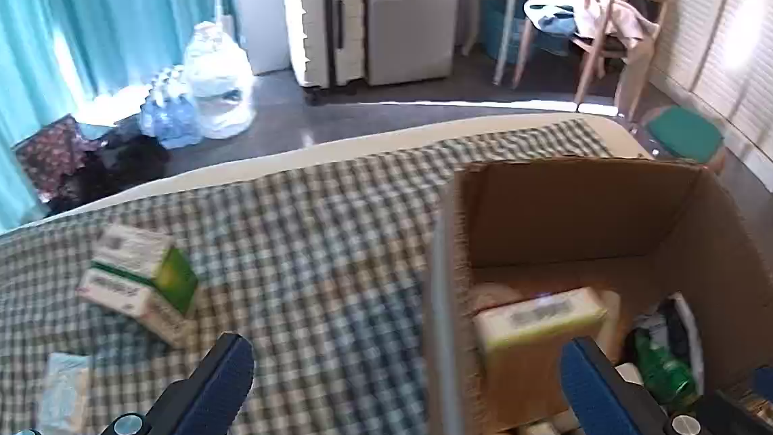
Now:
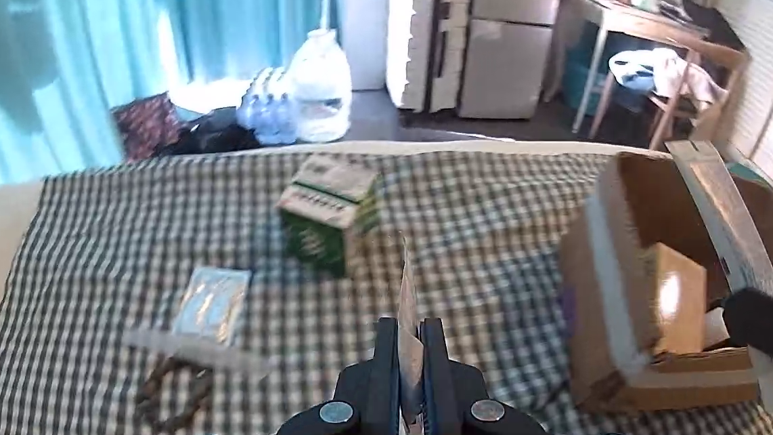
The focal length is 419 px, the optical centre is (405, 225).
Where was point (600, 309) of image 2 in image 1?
[442, 394]
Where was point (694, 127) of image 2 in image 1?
[626, 64]
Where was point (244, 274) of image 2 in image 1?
[86, 358]
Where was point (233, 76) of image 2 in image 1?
[138, 81]
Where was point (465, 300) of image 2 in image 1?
[301, 367]
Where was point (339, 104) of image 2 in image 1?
[238, 95]
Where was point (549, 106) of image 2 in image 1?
[469, 58]
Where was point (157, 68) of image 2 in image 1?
[60, 89]
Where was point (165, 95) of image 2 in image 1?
[69, 116]
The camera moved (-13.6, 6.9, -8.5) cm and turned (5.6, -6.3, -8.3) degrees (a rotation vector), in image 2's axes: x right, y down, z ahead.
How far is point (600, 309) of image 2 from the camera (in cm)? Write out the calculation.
Same point in image 1: (442, 394)
Lens distortion: too large to triangulate
Depth by eye ≈ 33.3 cm
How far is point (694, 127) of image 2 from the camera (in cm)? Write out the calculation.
Same point in image 1: (626, 64)
Lens distortion: too large to triangulate
Depth by eye ≈ 148.9 cm
